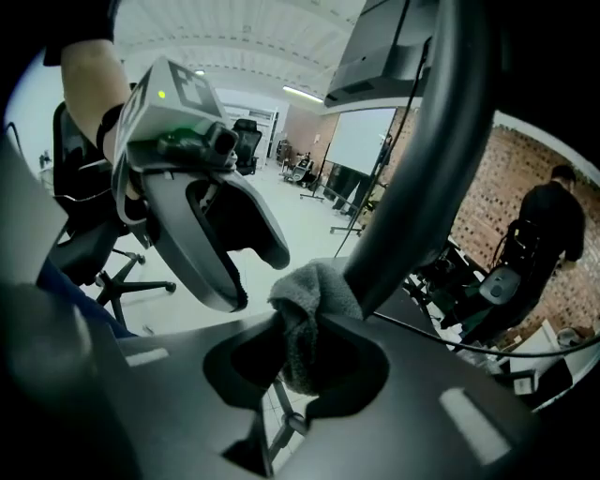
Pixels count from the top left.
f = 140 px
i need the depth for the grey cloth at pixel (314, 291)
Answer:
10 centimeters
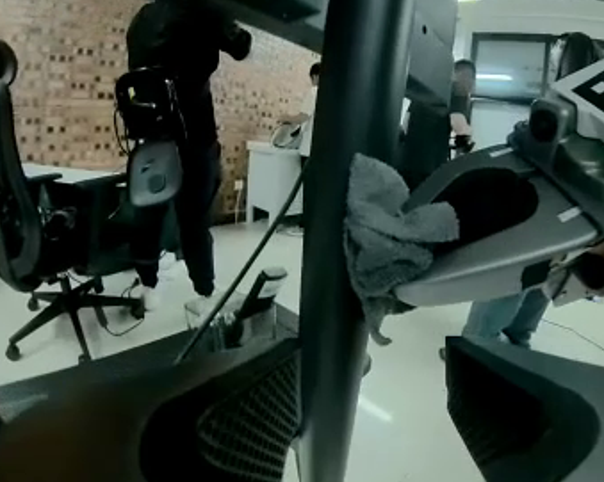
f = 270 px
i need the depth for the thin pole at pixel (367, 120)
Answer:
11 centimeters
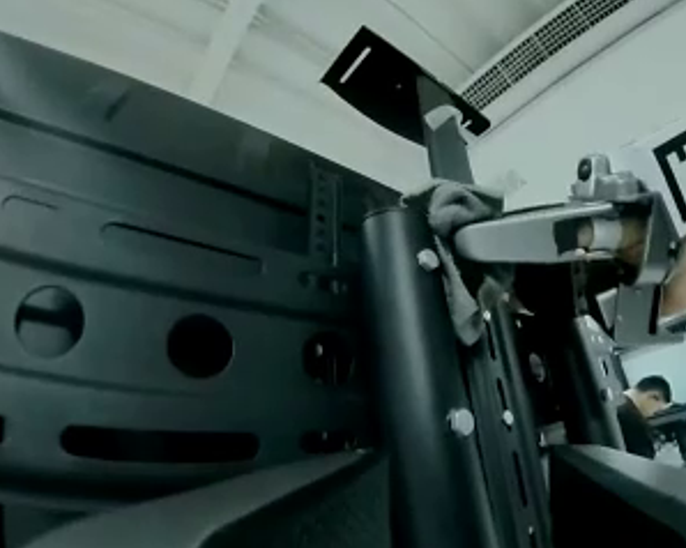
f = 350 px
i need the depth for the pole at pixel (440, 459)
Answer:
15 centimeters
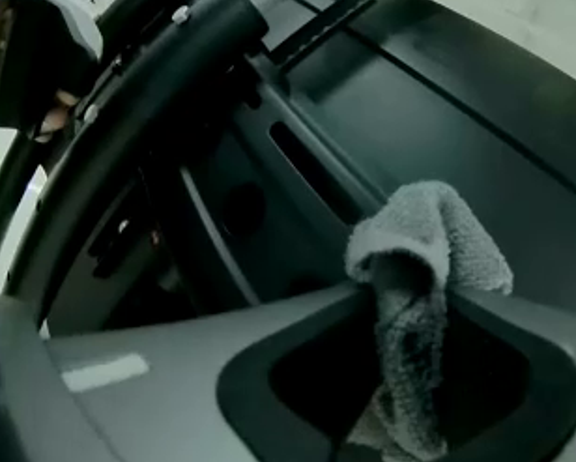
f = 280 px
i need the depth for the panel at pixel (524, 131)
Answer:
16 centimeters
